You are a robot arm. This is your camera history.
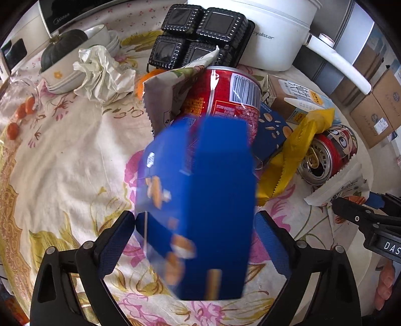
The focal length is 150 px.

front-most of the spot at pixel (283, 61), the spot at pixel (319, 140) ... the spot at pixel (319, 140)
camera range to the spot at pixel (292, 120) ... 16 cm
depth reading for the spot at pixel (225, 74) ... 9 cm
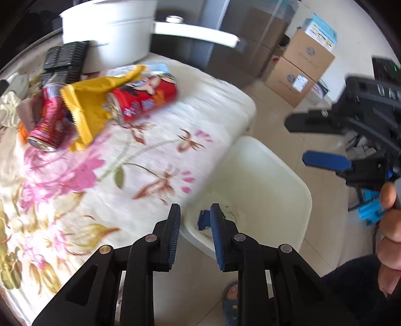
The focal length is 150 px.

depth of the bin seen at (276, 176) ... 31 cm
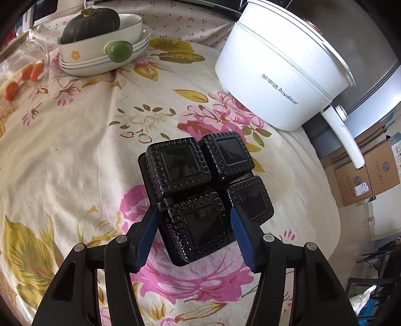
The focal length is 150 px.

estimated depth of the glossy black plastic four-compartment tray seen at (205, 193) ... 12 cm
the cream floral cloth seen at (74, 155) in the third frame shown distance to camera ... 13 cm
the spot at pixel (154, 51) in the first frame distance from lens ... 15 cm
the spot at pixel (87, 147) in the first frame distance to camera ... 14 cm
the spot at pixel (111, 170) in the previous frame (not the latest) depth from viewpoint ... 15 cm
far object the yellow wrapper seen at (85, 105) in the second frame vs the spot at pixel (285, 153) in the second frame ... the spot at pixel (285, 153) in the second frame
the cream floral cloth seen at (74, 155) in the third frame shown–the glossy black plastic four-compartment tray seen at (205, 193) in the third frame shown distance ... 14 cm
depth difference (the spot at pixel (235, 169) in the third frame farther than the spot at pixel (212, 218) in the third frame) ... 2 cm
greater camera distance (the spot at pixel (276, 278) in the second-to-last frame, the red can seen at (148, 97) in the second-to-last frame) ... the red can seen at (148, 97) in the second-to-last frame
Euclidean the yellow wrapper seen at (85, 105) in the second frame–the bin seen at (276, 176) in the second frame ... 37 cm
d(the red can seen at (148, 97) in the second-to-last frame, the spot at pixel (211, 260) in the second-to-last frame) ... 46 cm
